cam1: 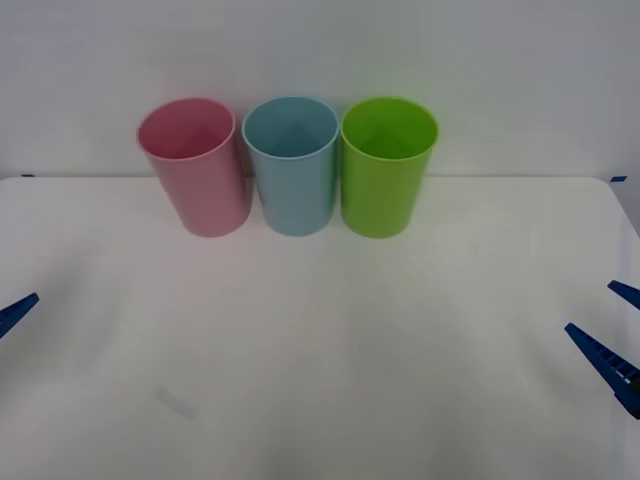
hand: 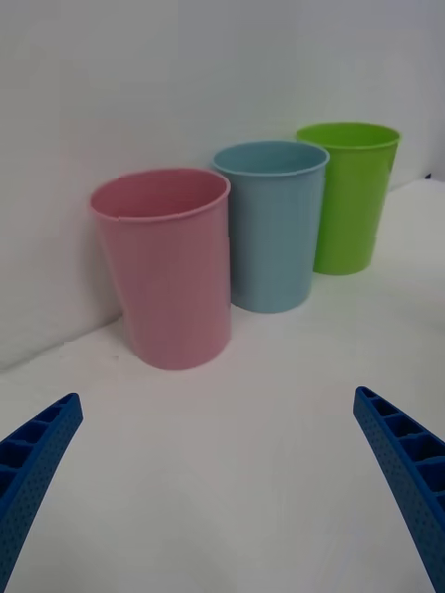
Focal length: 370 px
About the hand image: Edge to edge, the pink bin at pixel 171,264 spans 15 centimetres.
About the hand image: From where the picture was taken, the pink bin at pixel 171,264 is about 39 centimetres away.
